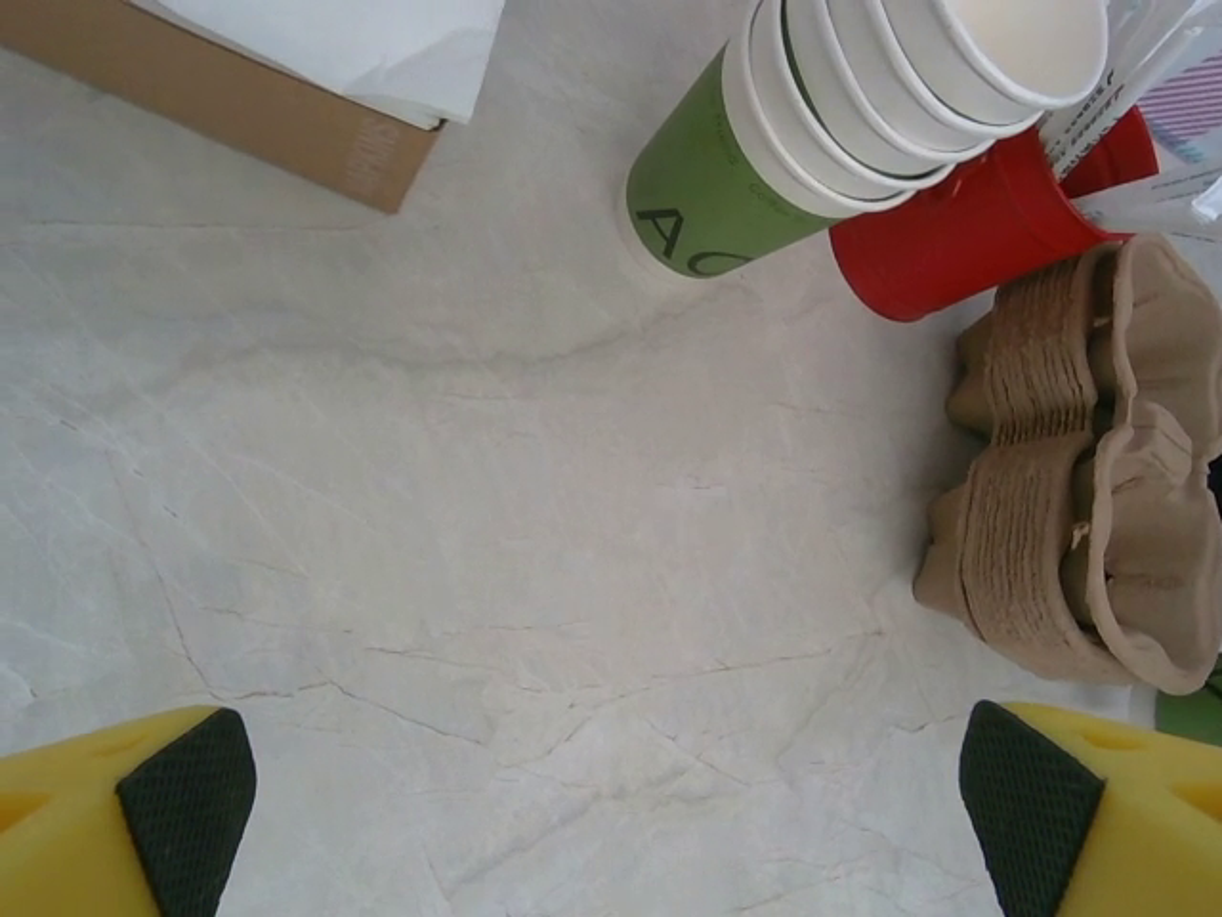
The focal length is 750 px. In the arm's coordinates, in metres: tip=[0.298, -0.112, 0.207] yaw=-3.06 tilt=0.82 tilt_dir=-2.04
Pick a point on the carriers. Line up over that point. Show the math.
Carriers: pixel (1079, 497)
Where the gripper would land: (329, 673)
Gap right in the picture ≈ 0.283 m
Gap up in the picture ≈ 0.067 m
Picture right, in the arm's axes = (cos(yaw), sin(yaw)) = (cos(-3.06), sin(-3.06)) = (-0.997, -0.082)
Picture up, in the arm's axes = (-sin(yaw), cos(yaw)) = (0.082, -0.997)
Move = gap right × picture right + gap up × picture up = 0.283 × (-0.997, -0.082) + 0.067 × (0.082, -0.997) = (-0.277, -0.090) m
Goal = tip + move = (0.298, -0.112) + (-0.277, -0.090) = (0.021, -0.202) m
Length of the move = √((-0.277)² + (-0.090)²) = 0.291 m
Lined up already (within 0.02 m)? 0.291 ≥ 0.02, so no
